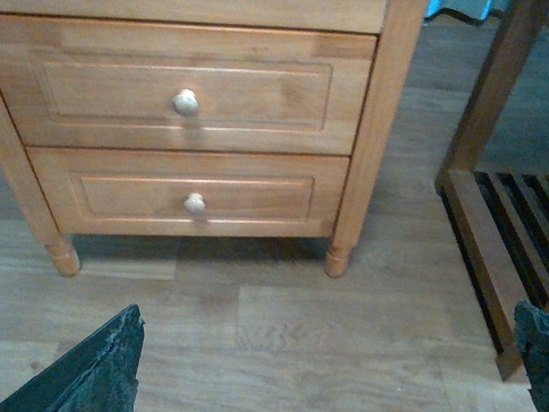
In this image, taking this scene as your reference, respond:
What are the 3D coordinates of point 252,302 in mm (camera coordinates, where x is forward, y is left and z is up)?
(671, 32, -145)

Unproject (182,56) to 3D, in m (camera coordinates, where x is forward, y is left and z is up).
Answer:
(0.436, 0.088, 0.144)

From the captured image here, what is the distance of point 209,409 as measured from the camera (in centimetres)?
55.9

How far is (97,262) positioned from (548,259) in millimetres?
715

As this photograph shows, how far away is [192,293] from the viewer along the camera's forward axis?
0.674 metres

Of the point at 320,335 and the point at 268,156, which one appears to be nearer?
the point at 268,156

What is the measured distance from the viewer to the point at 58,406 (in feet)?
0.222

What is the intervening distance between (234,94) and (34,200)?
0.959ft

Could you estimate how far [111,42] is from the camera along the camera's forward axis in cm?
42.4

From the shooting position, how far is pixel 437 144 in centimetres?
97.1

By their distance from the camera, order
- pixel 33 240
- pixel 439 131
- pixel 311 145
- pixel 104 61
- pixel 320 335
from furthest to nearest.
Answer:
pixel 439 131 → pixel 33 240 → pixel 320 335 → pixel 311 145 → pixel 104 61

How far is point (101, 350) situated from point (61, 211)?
551mm

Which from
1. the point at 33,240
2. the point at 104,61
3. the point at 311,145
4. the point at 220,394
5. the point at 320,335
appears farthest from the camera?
the point at 33,240

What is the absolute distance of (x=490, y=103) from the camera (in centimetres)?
72.0

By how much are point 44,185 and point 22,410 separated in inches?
21.07

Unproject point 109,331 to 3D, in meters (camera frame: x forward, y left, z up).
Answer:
(0.087, 0.032, -0.024)

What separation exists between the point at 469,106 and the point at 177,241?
535mm

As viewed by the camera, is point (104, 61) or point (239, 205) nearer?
point (104, 61)

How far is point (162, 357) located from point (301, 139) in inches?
13.56

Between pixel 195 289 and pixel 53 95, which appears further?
pixel 195 289

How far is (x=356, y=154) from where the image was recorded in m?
0.527

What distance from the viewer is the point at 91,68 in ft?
1.448

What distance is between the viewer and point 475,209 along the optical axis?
0.756 metres
